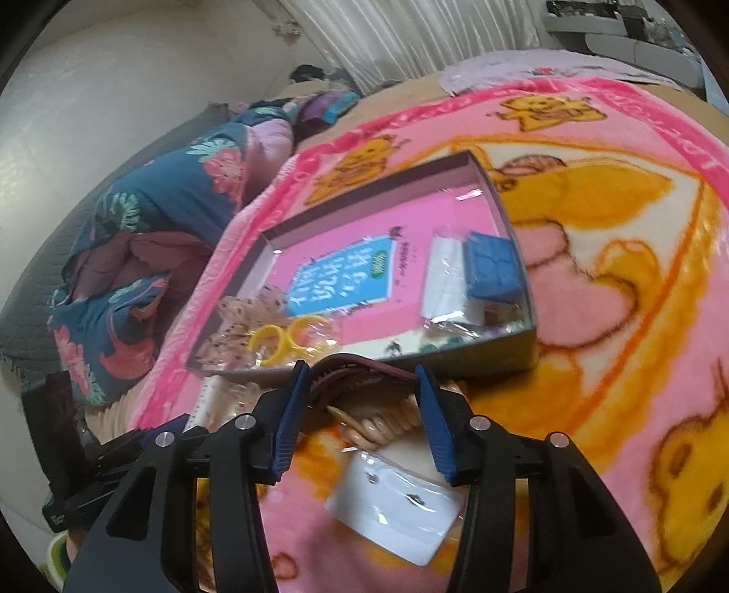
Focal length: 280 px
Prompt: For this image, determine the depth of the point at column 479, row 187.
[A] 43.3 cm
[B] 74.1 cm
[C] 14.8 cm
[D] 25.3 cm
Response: D

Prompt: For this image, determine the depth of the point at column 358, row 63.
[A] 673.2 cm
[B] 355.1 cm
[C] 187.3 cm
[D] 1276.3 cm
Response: C

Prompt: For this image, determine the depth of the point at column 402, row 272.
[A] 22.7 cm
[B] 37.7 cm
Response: A

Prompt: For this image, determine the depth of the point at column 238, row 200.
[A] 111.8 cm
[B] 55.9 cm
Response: B

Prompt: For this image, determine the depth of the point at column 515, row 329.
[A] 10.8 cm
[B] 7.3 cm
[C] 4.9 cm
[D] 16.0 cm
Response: A

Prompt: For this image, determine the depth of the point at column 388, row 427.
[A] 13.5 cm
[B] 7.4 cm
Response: A

